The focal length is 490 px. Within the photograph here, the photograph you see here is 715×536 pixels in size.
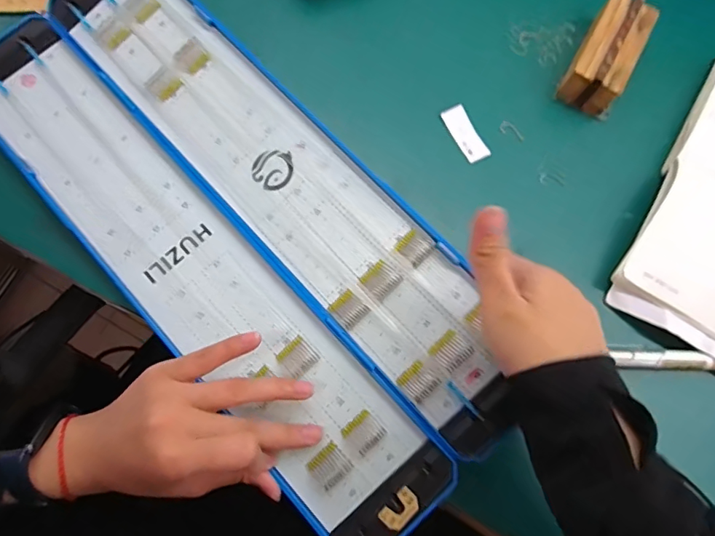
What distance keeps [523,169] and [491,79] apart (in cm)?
8.4

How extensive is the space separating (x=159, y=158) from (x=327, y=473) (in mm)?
244

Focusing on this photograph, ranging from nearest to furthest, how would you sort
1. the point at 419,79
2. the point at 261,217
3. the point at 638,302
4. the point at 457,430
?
1. the point at 457,430
2. the point at 261,217
3. the point at 638,302
4. the point at 419,79

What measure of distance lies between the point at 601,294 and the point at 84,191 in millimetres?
380

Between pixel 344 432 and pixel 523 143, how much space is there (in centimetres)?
26.0

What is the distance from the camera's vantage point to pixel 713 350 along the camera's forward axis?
362mm

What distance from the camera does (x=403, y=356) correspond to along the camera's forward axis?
0.311 metres

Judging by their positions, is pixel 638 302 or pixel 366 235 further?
pixel 638 302

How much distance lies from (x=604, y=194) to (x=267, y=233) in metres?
0.256

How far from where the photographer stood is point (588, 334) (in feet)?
0.869

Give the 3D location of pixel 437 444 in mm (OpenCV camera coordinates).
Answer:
(47, 107, 300)

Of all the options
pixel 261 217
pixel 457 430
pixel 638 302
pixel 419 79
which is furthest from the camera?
pixel 419 79

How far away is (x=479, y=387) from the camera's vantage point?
0.308 m

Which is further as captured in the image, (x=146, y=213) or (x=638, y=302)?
(x=638, y=302)

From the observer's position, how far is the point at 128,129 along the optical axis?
1.137ft

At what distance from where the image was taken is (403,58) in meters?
0.415

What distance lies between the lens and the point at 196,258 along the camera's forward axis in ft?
1.070

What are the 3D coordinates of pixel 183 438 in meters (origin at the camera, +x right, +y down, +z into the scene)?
(-0.093, 0.091, 0.249)

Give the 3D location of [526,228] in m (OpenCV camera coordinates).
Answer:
(0.124, -0.029, 0.384)

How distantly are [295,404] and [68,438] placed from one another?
5.54 inches

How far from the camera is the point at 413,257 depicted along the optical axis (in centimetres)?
32.1

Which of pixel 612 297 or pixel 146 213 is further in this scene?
pixel 612 297

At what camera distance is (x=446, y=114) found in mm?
400
